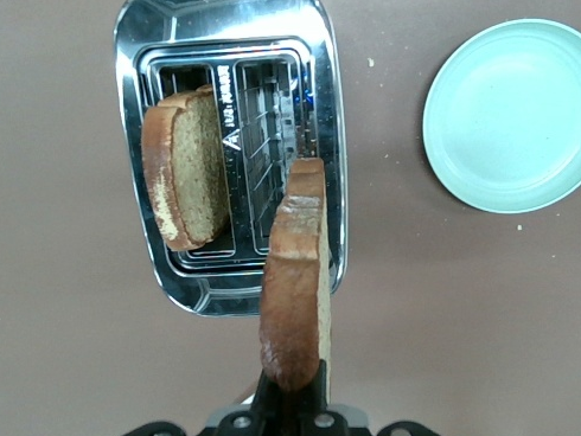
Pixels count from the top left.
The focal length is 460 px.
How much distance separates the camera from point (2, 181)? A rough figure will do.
about 0.54 m
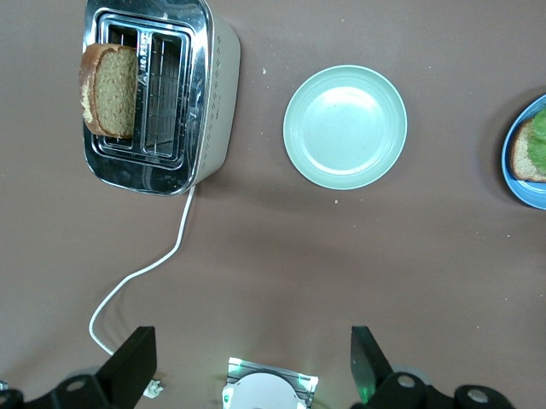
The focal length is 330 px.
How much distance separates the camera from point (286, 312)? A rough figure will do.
about 0.67 m
